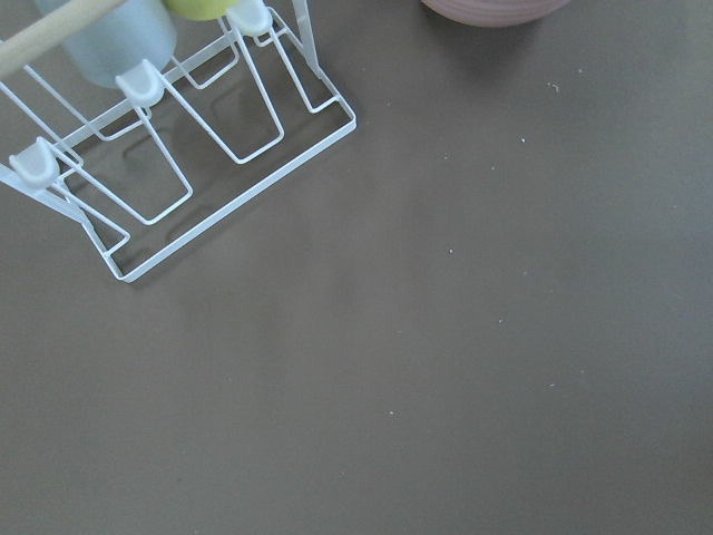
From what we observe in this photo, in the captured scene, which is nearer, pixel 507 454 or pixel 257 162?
pixel 507 454

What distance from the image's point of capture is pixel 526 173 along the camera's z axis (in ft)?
1.37

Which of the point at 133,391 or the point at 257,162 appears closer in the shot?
the point at 133,391

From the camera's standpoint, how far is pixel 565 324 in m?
0.40

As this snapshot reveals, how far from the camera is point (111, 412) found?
39.3 centimetres

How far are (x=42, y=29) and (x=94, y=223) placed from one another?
0.20 meters

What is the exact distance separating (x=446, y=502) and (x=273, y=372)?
15.8 centimetres

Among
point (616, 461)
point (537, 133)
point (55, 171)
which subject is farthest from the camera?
point (537, 133)

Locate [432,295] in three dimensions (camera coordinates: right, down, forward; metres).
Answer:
(0.059, 0.020, 0.402)

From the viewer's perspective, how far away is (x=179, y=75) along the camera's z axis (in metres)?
0.44

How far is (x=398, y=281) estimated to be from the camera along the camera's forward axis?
0.41 meters

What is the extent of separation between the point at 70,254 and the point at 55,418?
12.8 cm

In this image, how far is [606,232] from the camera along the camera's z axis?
408 millimetres

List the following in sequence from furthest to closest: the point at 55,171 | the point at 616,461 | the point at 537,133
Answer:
the point at 537,133
the point at 616,461
the point at 55,171

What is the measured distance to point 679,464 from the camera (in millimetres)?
374

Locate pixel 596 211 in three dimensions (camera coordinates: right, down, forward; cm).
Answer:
(19.0, -4.7, 41.1)

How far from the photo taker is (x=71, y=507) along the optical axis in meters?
0.38

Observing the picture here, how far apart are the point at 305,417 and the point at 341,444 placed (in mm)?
33

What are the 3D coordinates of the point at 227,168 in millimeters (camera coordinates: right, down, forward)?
(-106, -84, 426)

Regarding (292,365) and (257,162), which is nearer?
(292,365)

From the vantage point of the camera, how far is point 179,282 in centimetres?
41.0

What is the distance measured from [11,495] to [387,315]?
31.1 cm

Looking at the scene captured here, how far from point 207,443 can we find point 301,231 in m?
0.18
